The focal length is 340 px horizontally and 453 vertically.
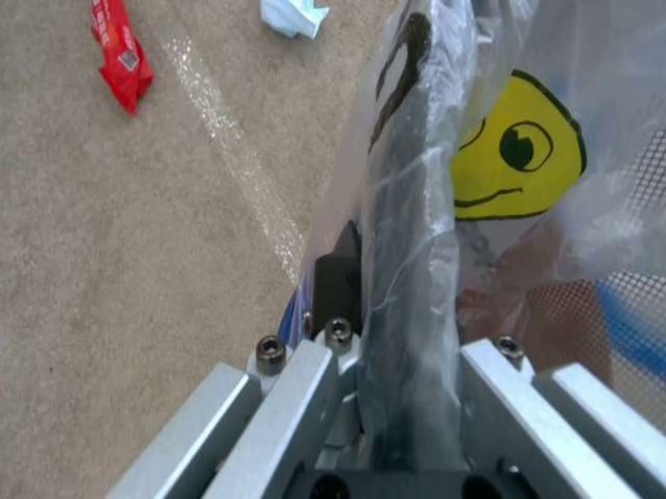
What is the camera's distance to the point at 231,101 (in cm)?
50.4

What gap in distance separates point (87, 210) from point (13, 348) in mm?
136

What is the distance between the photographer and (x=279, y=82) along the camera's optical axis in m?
0.53

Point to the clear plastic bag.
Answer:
[415, 138]

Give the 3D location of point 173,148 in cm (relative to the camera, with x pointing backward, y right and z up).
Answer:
(-46.5, -22.0, 10.5)

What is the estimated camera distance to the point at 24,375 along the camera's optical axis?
362mm

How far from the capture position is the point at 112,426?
1.205ft

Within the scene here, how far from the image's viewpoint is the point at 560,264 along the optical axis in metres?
0.19

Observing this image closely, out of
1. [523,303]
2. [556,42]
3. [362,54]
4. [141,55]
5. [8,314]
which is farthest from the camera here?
[362,54]

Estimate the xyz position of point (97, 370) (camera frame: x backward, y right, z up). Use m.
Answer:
(-0.378, -0.266, -0.103)

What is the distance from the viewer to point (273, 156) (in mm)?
495

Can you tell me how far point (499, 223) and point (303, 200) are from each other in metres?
0.35

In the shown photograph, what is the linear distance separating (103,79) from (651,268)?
599 mm

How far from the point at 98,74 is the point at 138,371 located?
321mm

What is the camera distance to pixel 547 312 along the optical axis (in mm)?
200

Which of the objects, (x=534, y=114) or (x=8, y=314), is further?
(x=8, y=314)

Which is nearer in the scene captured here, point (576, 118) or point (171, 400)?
point (576, 118)

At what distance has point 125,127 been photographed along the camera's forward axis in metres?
0.46
